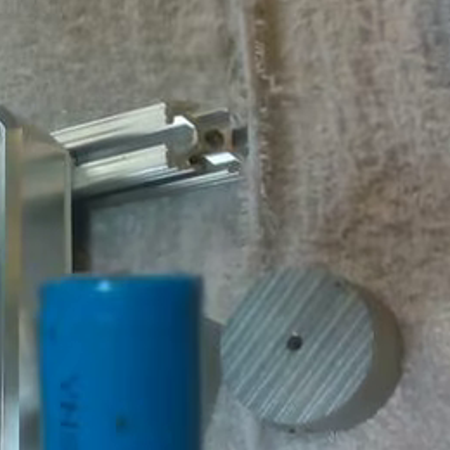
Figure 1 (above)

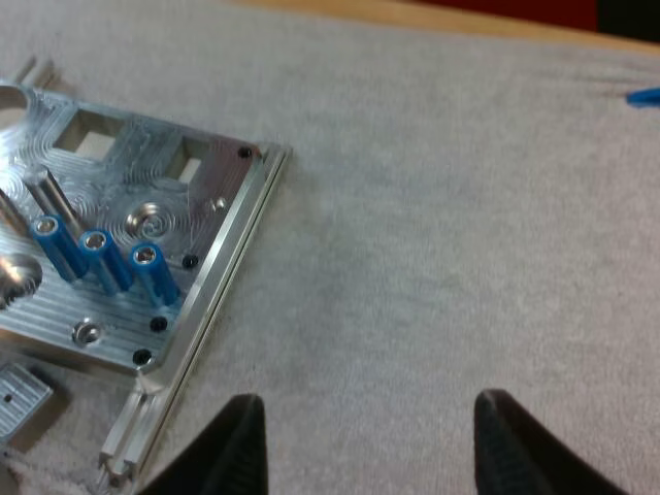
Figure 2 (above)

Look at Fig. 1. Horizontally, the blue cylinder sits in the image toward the left.
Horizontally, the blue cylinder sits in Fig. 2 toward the left.
